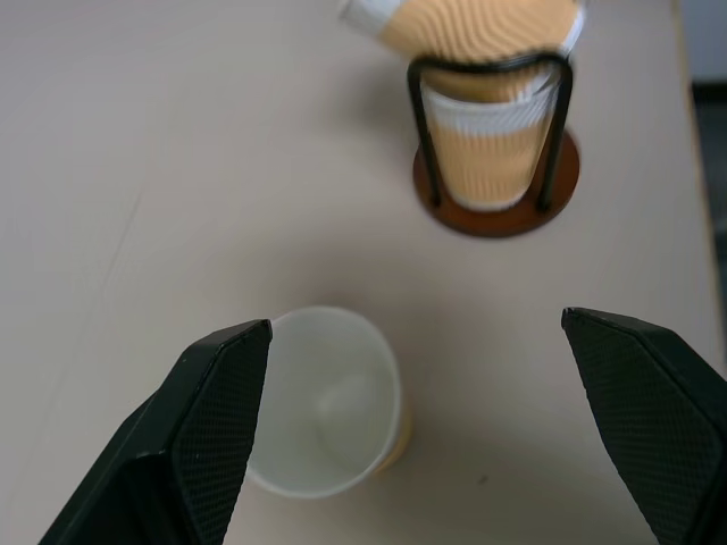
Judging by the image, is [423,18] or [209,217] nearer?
[423,18]

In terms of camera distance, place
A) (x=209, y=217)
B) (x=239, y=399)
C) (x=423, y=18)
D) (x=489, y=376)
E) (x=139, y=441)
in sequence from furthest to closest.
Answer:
(x=209, y=217) > (x=489, y=376) > (x=423, y=18) > (x=239, y=399) > (x=139, y=441)

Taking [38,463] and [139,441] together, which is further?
[38,463]

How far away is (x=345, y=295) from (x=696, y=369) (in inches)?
8.76

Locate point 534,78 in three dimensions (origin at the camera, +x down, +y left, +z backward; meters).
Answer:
(-0.081, -0.071, -0.184)

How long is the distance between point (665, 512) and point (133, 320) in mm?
325

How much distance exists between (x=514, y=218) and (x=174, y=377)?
234mm

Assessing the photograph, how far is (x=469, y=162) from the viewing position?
9.20 inches

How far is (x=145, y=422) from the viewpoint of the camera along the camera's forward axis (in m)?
0.063

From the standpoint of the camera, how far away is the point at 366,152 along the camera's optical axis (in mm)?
314

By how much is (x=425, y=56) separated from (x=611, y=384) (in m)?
0.153

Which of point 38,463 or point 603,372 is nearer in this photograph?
point 603,372

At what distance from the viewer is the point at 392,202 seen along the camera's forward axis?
0.296 metres

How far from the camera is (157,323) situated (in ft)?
1.019

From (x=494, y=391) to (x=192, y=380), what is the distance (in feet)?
0.653

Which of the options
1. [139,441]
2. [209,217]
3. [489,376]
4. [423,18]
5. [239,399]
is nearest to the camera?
[139,441]

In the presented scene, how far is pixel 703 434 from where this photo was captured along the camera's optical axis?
0.061 metres

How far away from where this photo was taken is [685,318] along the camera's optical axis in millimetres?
236

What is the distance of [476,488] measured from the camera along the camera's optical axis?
0.221 m

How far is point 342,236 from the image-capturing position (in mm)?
297

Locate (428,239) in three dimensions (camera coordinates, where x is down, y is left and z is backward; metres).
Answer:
(-0.022, -0.041, -0.282)

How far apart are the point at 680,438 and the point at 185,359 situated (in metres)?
0.078

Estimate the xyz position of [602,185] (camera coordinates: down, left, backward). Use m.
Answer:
(-0.054, -0.144, -0.268)
